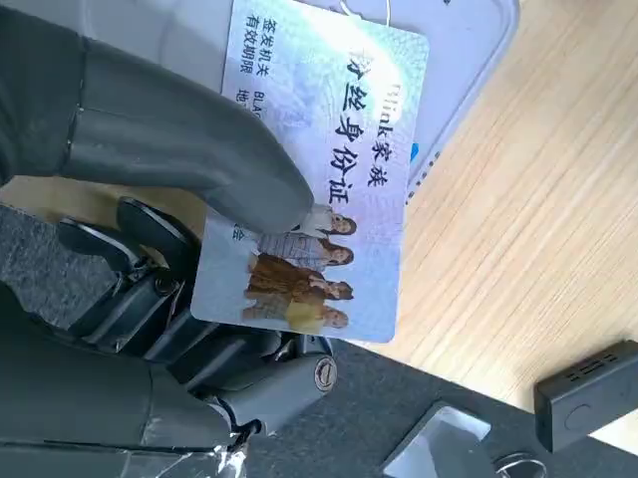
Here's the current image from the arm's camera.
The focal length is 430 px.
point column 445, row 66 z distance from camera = 7 in
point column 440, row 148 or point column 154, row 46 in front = point column 154, row 46
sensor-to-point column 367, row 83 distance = 6 in
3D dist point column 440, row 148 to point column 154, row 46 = 5 in
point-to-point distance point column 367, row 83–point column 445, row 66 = 2 in
